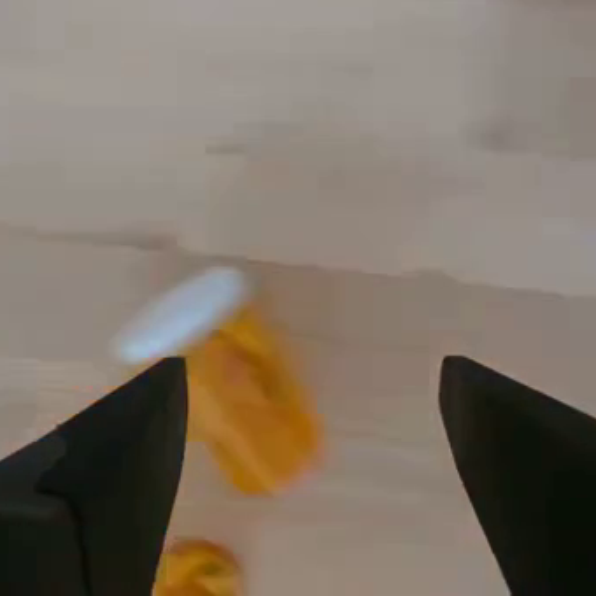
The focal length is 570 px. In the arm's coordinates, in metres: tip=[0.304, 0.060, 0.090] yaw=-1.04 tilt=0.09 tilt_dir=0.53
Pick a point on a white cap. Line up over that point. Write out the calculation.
White cap: pixel (197, 305)
Spot straight below the gripper: (294, 266)
Offset right in the picture ~ -0.033 m
Offset up in the picture ~ -0.009 m
Picture right, in the arm's axes = (cos(yaw), sin(yaw)) = (cos(-1.04), sin(-1.04)) = (0.506, -0.862)
Picture up, in the arm's axes = (-sin(yaw), cos(yaw)) = (0.862, 0.506)
Move = offset right * picture right + offset up * picture up = -0.033 * (0.506, -0.862) + (-0.009) * (0.862, 0.506) = (-0.024, 0.024) m
New position = tip + move = (0.304, 0.060) + (-0.024, 0.024) = (0.280, 0.084) m
Distance to move = sqrt((-0.024)**2 + 0.024**2) = 0.034 m
Lined up to begin with (within 0.02 m)? 0.034 >= 0.02, so no
